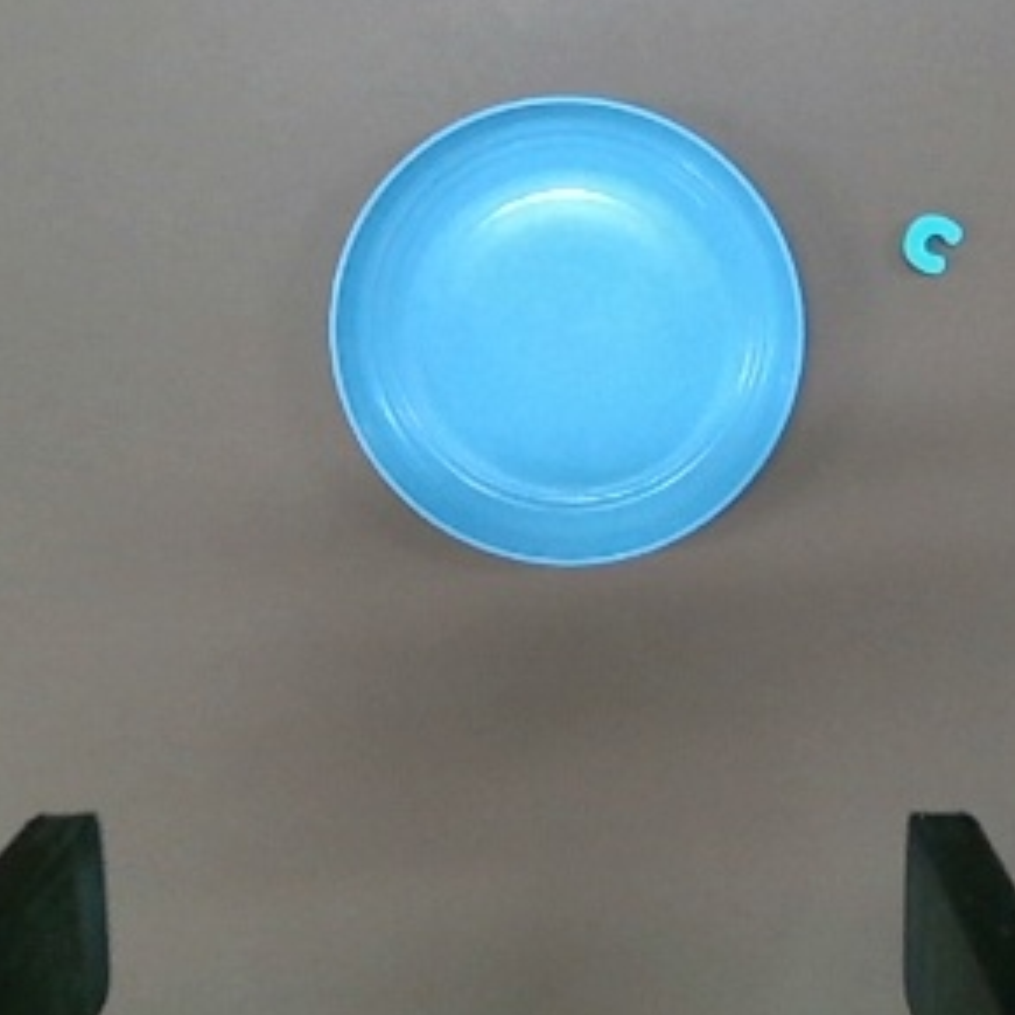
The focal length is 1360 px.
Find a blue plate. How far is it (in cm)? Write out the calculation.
Position in the image: (568, 330)
Endpoints: (330, 332), (806, 332)
Apparent size = 806 - 330 = 476 px
Physical size: about 19.8 cm
Depth = focal length * physical size / apparent size = 1360 * 19.8 / 476 = 56.6 cm
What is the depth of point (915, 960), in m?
0.144
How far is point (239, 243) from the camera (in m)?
0.588
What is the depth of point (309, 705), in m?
0.614
